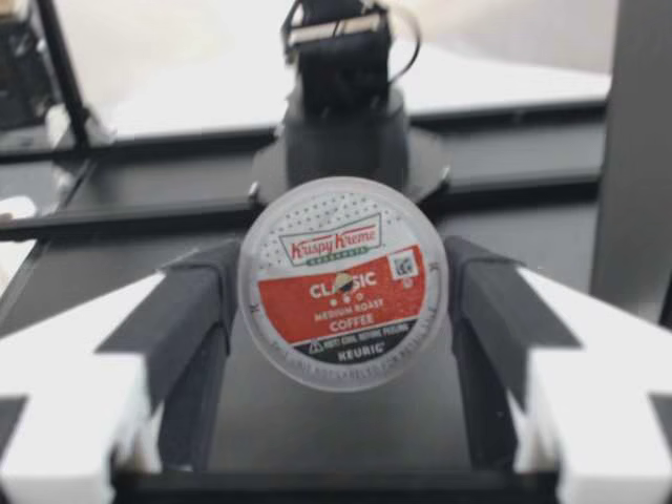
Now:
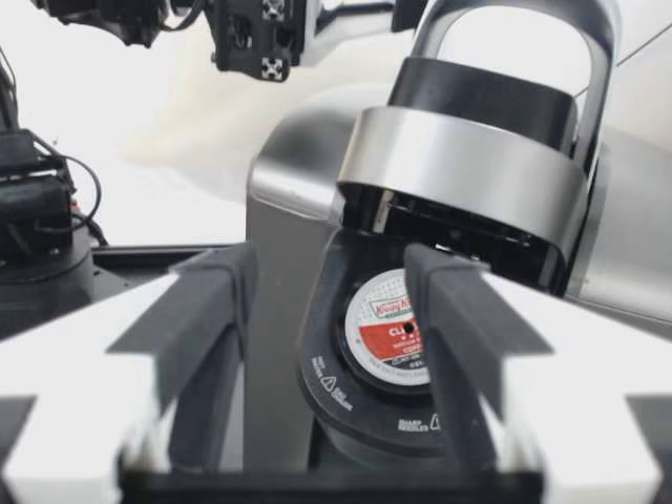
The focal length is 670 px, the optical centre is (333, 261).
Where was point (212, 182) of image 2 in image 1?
[497, 53]
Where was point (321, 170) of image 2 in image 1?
out of view
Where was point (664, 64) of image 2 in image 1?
out of view
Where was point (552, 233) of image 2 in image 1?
out of view
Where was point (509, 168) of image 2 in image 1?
out of view
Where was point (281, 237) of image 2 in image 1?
out of view
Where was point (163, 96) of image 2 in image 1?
out of view
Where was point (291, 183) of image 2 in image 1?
out of view
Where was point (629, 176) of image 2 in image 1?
out of view
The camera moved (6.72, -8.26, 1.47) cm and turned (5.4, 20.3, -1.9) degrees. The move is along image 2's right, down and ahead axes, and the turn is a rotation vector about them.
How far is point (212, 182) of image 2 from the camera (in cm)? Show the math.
Same point in image 1: (497, 53)
Lens distortion: small
Corrected for the turn = (497, 53) rotated by (-5.4, -20.3, 1.9) degrees = (260, 126)
Shift in y = 126 − 182 = -56 px
Pixels from centre = 126 − 261 = -135 px
Depth = (focal length × move down − pixels from centre × move ahead) ÷ shift = (670 × (-8.26) − (-135) × 1.47) ÷ (-56) = (-5534.2 − (-198.45)) ÷ (-56) = -5335.75 ÷ (-56) = 95.3 cm
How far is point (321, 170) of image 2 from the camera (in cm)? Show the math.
Same point in image 1: out of view, so can't triangulate
Depth by eye ≈ 35.8 cm
